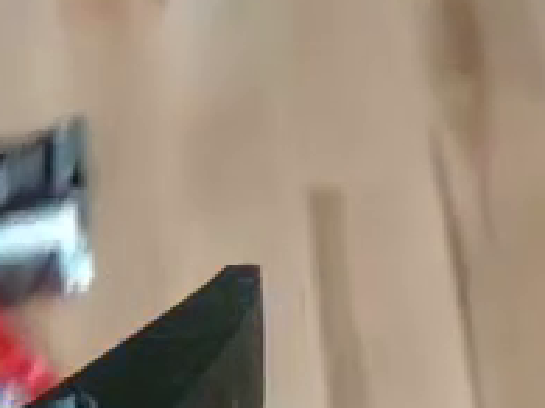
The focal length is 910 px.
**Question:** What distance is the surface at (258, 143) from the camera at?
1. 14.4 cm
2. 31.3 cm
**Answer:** 2

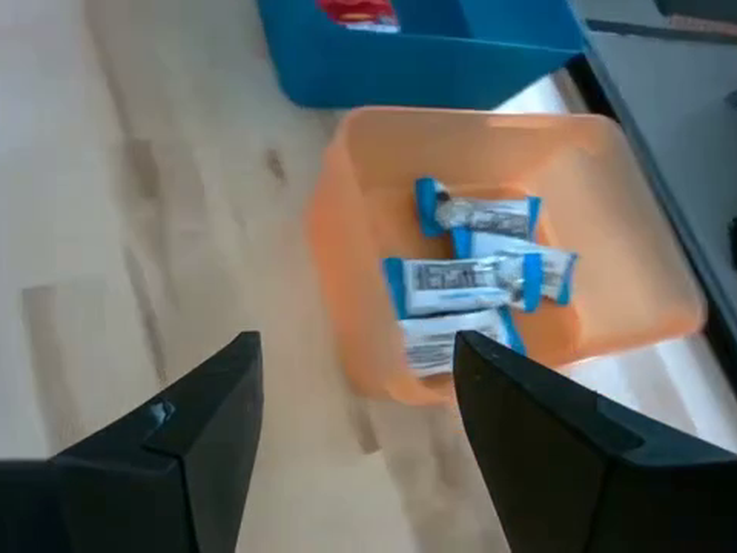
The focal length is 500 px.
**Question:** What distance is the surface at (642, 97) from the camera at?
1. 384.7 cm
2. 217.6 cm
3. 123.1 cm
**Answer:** 2

